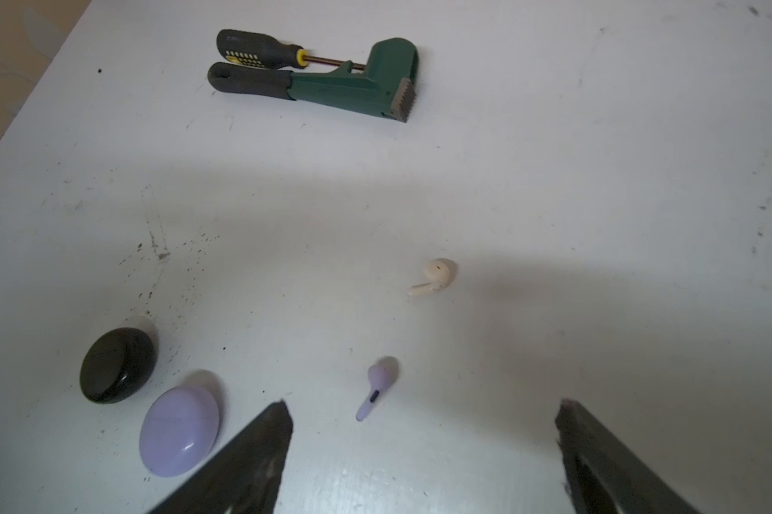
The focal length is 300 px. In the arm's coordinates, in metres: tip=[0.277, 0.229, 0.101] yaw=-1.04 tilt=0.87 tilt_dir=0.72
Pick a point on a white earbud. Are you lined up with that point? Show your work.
White earbud: at (435, 276)
Where the gripper would land, going straight down: (454, 403)
Gap right in the picture ≈ -0.010 m
Gap up in the picture ≈ 0.071 m
Picture right, in the arm's axes = (cos(yaw), sin(yaw)) = (cos(-1.04), sin(-1.04)) = (0.506, -0.862)
Picture up, in the arm's axes = (-sin(yaw), cos(yaw)) = (0.862, 0.506)
Move = gap right · picture right + gap up · picture up = -0.010 · (0.506, -0.862) + 0.071 · (0.862, 0.506) = (0.056, 0.045) m
New position = tip + move = (0.277, 0.229) + (0.056, 0.045) = (0.333, 0.274) m
Distance to move = √(0.056² + 0.045²) = 0.072 m
Lined up (within 0.02 m)? 0.072 ≥ 0.02, so no
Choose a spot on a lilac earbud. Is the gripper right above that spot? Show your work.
Lilac earbud: at (375, 391)
Where the gripper would land, going straight down: (454, 403)
Gap right in the picture ≈ -0.047 m
Gap up in the picture ≈ 0.005 m
Picture right, in the arm's axes = (cos(yaw), sin(yaw)) = (cos(-1.04), sin(-1.04)) = (0.506, -0.862)
Picture up, in the arm's axes = (-sin(yaw), cos(yaw)) = (0.862, 0.506)
Move = gap right · picture right + gap up · picture up = -0.047 · (0.506, -0.862) + 0.005 · (0.862, 0.506) = (-0.019, 0.043) m
New position = tip + move = (0.277, 0.229) + (-0.019, 0.043) = (0.258, 0.272) m
Distance to move = √((-0.019)² + 0.043²) = 0.047 m
Lined up (within 0.02 m)? 0.047 ≥ 0.02, so no
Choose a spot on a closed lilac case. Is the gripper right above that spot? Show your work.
Closed lilac case: at (178, 430)
Where the gripper would land, going straight down: (454, 403)
Gap right in the picture ≈ -0.171 m
Gap up in the picture ≈ -0.018 m
Picture right, in the arm's axes = (cos(yaw), sin(yaw)) = (cos(-1.04), sin(-1.04)) = (0.506, -0.862)
Picture up, in the arm's axes = (-sin(yaw), cos(yaw)) = (0.862, 0.506)
Move = gap right · picture right + gap up · picture up = -0.171 · (0.506, -0.862) + (-0.018) · (0.862, 0.506) = (-0.102, 0.138) m
New position = tip + move = (0.277, 0.229) + (-0.102, 0.138) = (0.175, 0.367) m
Distance to move = √((-0.102)² + 0.138²) = 0.172 m
Lined up (within 0.02 m)? 0.172 ≥ 0.02, so no
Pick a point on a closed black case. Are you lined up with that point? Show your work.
Closed black case: at (118, 365)
Where the gripper would land, going straight down: (454, 403)
Gap right in the picture ≈ -0.235 m
Gap up in the picture ≈ 0.018 m
Picture right, in the arm's axes = (cos(yaw), sin(yaw)) = (cos(-1.04), sin(-1.04)) = (0.506, -0.862)
Picture up, in the arm's axes = (-sin(yaw), cos(yaw)) = (0.862, 0.506)
Move = gap right · picture right + gap up · picture up = -0.235 · (0.506, -0.862) + 0.018 · (0.862, 0.506) = (-0.103, 0.212) m
New position = tip + move = (0.277, 0.229) + (-0.103, 0.212) = (0.174, 0.441) m
Distance to move = √((-0.103)² + 0.212²) = 0.236 m
Lined up (within 0.02 m)? 0.236 ≥ 0.02, so no
